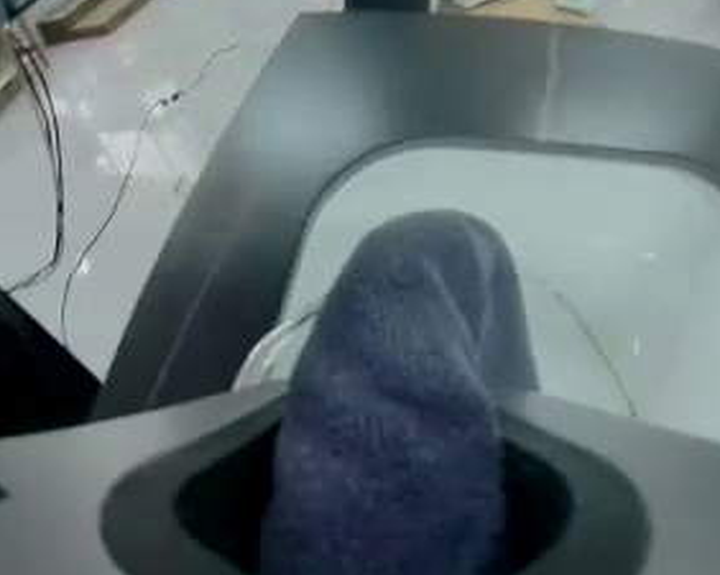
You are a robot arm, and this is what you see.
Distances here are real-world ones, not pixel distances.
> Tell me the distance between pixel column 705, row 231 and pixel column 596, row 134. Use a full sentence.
The actual distance between pixel column 705, row 231 and pixel column 596, row 134 is close to 4.2 inches.
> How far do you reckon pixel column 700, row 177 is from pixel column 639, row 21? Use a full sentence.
Taking depth into account, pixel column 700, row 177 and pixel column 639, row 21 are 90.6 inches apart.
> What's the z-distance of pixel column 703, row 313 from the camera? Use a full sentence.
Pixel column 703, row 313 has a depth from the camera of 8.6 inches.
